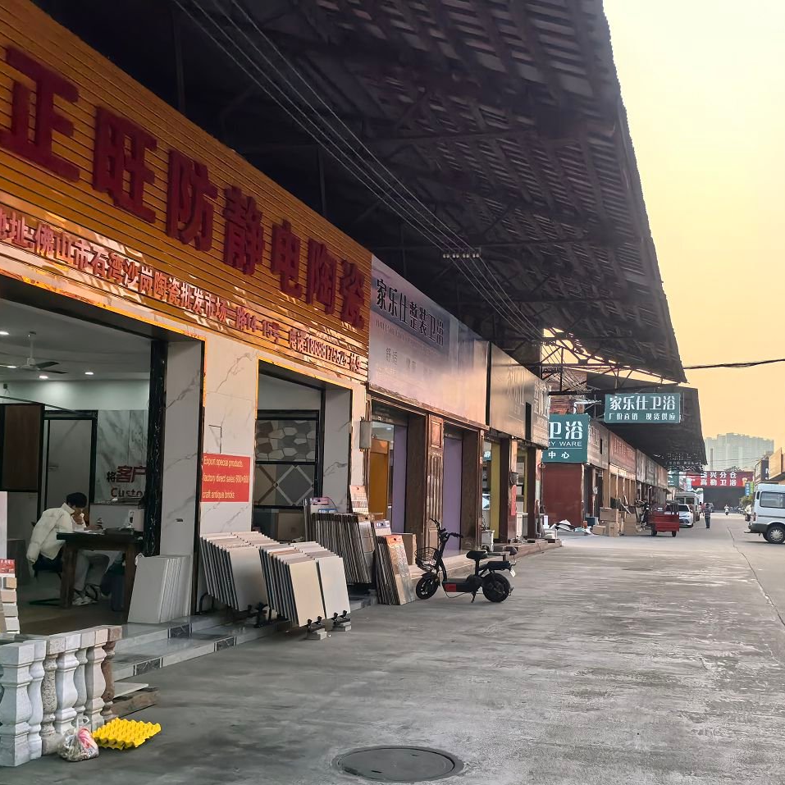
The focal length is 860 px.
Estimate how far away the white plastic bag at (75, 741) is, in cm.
435.9
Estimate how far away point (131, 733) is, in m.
4.602
